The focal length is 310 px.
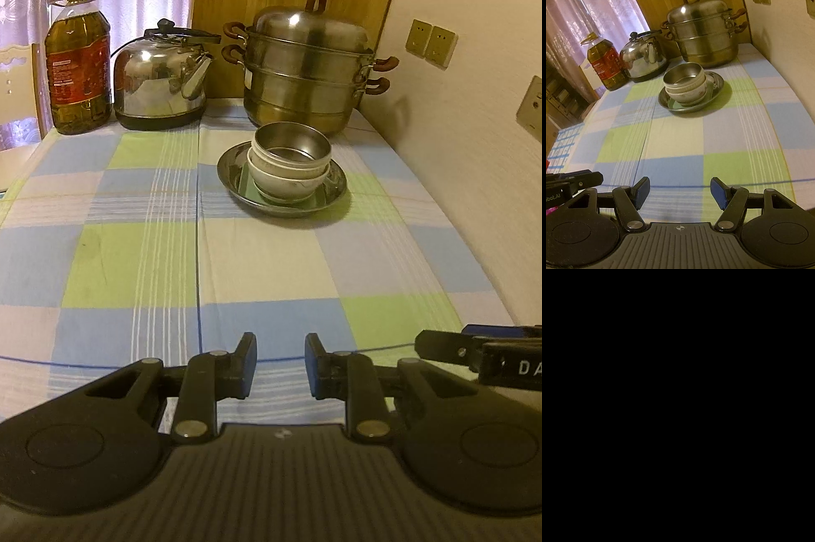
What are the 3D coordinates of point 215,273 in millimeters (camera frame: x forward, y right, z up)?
(386, -70, -4)

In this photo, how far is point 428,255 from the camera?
461 mm

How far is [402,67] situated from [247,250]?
24.72 inches

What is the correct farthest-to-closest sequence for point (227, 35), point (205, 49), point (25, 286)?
point (205, 49) > point (227, 35) > point (25, 286)

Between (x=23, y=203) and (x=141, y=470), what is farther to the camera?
(x=23, y=203)

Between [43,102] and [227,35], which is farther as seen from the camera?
[43,102]

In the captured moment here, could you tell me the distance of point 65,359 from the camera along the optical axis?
0.916ft

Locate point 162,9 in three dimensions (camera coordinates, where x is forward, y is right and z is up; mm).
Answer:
(1067, -560, 1297)

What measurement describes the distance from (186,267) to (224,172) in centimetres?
17.7

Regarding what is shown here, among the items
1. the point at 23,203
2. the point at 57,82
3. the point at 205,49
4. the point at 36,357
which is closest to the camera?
the point at 36,357

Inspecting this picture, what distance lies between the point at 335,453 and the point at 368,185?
576mm

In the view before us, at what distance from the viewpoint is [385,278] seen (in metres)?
0.42

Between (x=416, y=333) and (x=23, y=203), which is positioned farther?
(x=23, y=203)

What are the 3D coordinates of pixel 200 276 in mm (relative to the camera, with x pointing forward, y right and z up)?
(382, -88, -7)

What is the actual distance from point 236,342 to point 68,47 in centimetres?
65.4

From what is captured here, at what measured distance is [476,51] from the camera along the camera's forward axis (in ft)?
1.23

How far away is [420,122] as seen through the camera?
0.59 meters

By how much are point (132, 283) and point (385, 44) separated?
2.788 feet

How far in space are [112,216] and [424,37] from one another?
2.448 ft

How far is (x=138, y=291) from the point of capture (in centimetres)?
35.4

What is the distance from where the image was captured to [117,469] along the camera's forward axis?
45 mm

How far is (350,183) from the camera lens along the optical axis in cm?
55.8

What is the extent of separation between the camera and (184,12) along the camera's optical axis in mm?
1104
